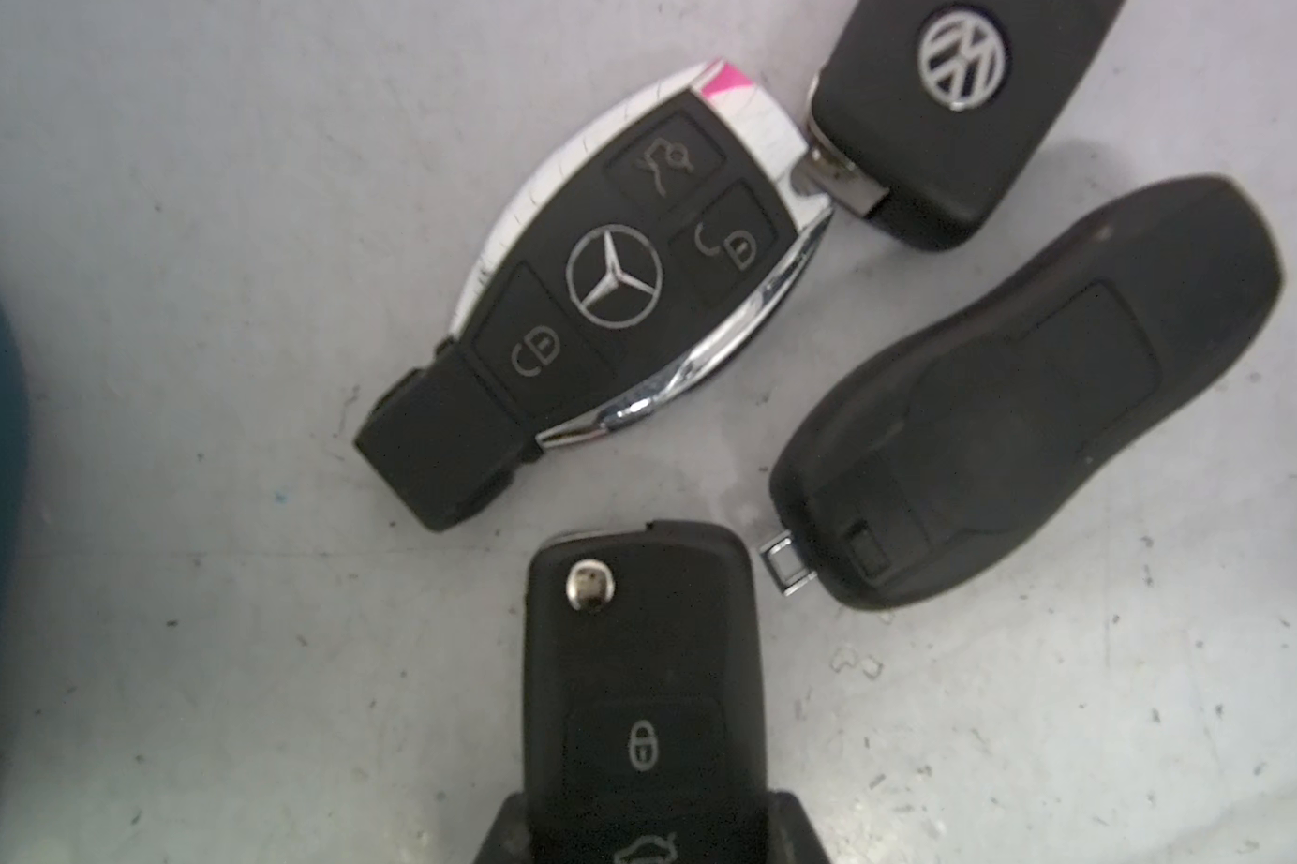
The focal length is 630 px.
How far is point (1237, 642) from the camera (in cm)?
10.7
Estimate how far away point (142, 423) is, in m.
0.090
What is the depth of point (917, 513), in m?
0.082
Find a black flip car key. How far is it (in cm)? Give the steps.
Position in the image: (961, 435)
Edge pixels: (960, 312), (1077, 488)
Apparent size = √((1077 - 960)² + (488 - 312)²) = 211 px
Physical size ≈ 2.7 cm
Distance = focal length · physical size / apparent size = 630 · 2.7 / 211 = 8.1 cm
